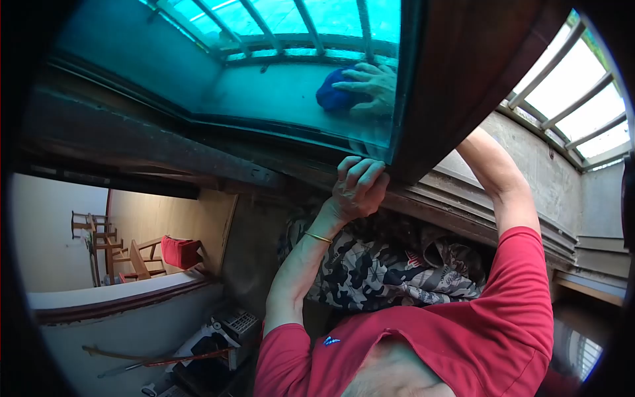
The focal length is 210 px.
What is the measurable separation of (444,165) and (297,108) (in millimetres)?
321

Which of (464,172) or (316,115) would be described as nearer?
(464,172)

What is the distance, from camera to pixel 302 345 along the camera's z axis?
25.5 centimetres

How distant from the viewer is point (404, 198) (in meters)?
0.347

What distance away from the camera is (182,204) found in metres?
1.631

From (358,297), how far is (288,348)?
0.828 ft

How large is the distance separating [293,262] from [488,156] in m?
0.359

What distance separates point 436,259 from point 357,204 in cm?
22.7

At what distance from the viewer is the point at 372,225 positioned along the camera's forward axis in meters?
0.509

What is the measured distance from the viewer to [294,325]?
282 millimetres

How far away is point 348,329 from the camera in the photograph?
30.1 cm

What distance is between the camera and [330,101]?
1.168 feet

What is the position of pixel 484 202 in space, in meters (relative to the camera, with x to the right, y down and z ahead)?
(0.295, 0.000, 0.297)

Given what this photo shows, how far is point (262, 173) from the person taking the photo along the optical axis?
34.3 cm

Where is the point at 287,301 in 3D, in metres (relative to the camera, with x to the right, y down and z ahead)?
(-0.069, 0.177, 0.331)

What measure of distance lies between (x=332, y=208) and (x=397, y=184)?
0.128 meters

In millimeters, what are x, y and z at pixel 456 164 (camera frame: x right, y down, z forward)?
(244, -71, 322)

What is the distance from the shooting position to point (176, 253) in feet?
4.215

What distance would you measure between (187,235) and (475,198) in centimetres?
212.4
